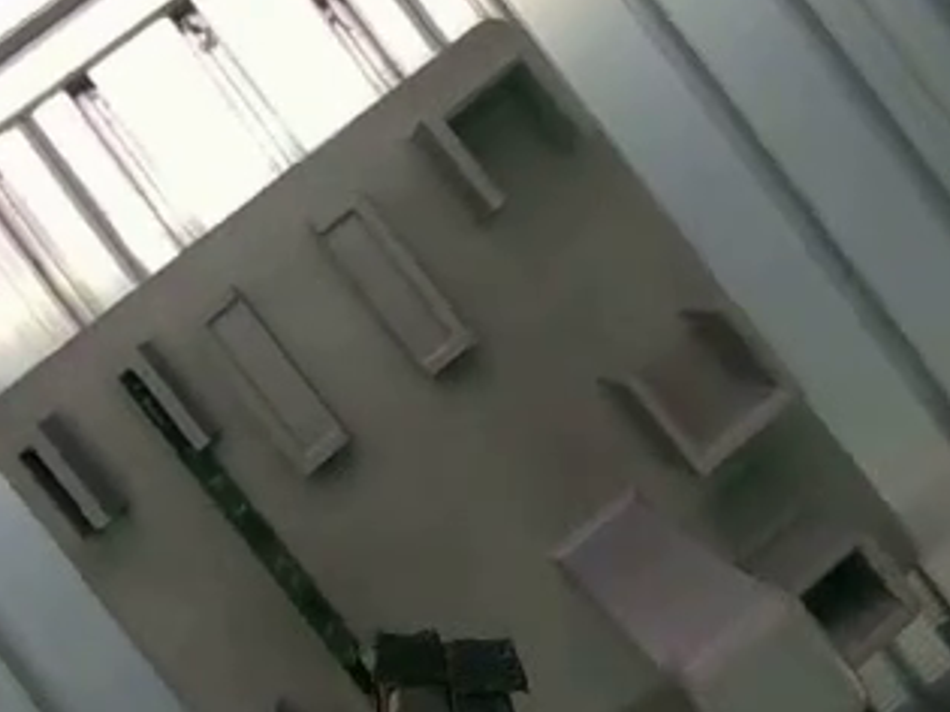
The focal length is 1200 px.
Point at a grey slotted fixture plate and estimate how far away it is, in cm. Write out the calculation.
Location: (453, 339)
Edge pixels: (186, 697), (715, 287)
Apparent size = sqrt((715 - 186)^2 + (697 - 287)^2) = 669 px
Actual size ≈ 20.3 cm
Distance = focal length * actual size / apparent size = 1200 * 20.3 / 669 = 36.4 cm
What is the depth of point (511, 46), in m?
0.333
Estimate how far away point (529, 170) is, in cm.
36.9
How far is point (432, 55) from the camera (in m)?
0.377
